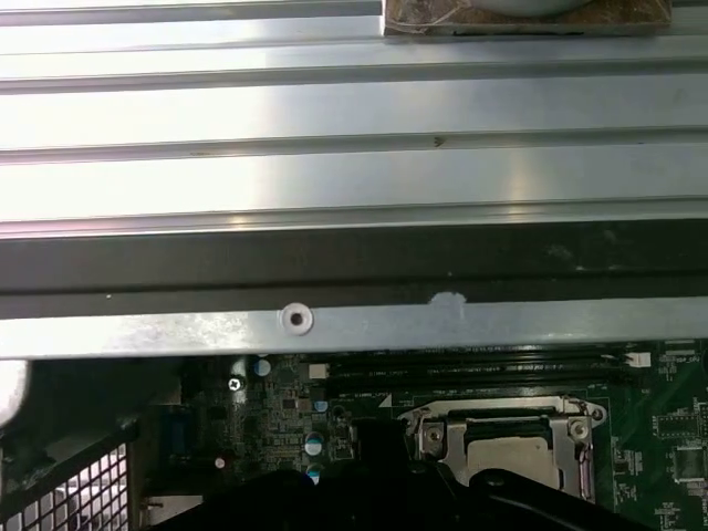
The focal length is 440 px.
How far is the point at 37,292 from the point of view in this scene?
0.066 meters

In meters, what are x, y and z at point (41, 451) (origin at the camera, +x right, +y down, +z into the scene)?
(-0.070, 0.041, 0.098)

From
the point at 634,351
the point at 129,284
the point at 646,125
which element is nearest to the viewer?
the point at 129,284

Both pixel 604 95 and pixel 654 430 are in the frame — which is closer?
pixel 654 430

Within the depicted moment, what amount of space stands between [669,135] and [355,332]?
0.880 feet

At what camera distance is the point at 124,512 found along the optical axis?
0.561ft

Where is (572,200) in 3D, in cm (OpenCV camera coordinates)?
(12.4, -3.9, 24.5)

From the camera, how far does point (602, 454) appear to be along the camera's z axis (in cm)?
21.2

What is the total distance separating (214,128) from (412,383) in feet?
0.567

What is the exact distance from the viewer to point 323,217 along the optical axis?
0.801 feet

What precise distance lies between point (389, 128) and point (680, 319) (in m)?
0.200

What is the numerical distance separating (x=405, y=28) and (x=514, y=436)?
8.61 inches

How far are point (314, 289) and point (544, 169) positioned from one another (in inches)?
8.69

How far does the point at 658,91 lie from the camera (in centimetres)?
24.7

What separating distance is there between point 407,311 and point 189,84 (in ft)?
0.758

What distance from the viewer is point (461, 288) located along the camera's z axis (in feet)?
0.219

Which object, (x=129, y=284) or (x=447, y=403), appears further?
(x=447, y=403)

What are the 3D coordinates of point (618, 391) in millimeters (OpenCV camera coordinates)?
(132, 59, 214)

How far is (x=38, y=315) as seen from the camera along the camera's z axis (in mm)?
66

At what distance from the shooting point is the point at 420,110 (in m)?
0.246

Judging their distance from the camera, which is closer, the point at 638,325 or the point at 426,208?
the point at 638,325

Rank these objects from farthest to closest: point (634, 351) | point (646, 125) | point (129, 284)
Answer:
point (646, 125), point (634, 351), point (129, 284)

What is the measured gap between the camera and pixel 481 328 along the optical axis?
0.219ft
